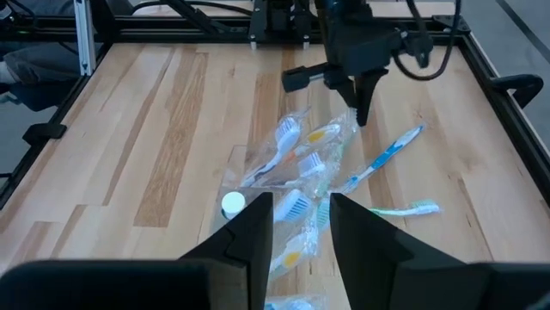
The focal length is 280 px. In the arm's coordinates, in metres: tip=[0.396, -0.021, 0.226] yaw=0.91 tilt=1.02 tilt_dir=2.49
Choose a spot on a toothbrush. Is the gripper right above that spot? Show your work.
Toothbrush: pixel (293, 206)
Going straight down, the gripper lands at: (288, 308)
Error right in the picture ≈ 0.000 m
Error up in the picture ≈ 0.031 m
Picture right, in the arm's axes = (cos(yaw), sin(yaw)) = (cos(0.91), sin(0.91)) = (0.614, 0.790)
Picture up, in the arm's axes = (-sin(yaw), cos(yaw)) = (-0.790, 0.614)
Move = error right · picture right + error up · picture up = 0.000 · (0.614, 0.790) + 0.031 · (-0.790, 0.614) = (-0.024, 0.019) m
Goal = tip + move = (0.396, -0.021) + (-0.024, 0.019) = (0.372, -0.002) m
Distance to move = √((-0.024)² + 0.019²) = 0.031 m
Lined up (within 0.02 m)? 0.031 ≥ 0.02, so no
